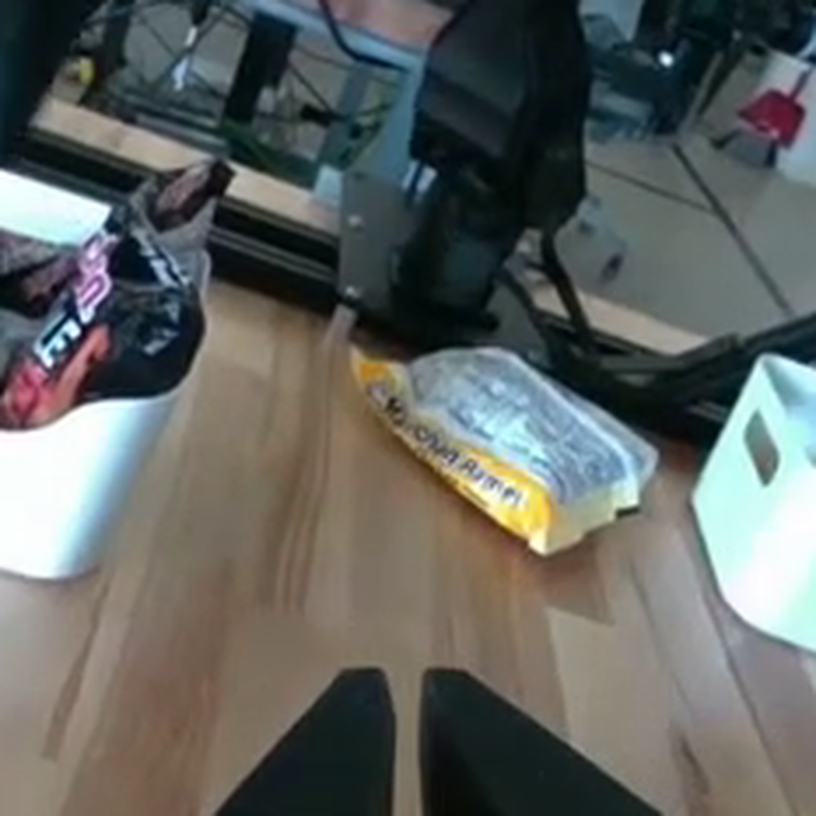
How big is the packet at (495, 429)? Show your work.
Actual span ~ 12.9 cm
Edge pixels: (404, 365), (619, 515)
Span in the image = sqrt((619 - 404)**2 + (515 - 365)**2) = 262 px
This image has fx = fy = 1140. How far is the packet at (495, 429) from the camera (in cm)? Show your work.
Depth = focal length * actual span / span in the image = 1140 * 12.9 / 262 = 56.1 cm
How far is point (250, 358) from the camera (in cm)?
56.4
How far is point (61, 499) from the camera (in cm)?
35.9
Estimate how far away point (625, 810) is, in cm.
7.6
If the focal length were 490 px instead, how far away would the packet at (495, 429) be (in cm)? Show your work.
Depth = focal length * actual span / span in the image = 490 * 12.9 / 262 = 24.1 cm
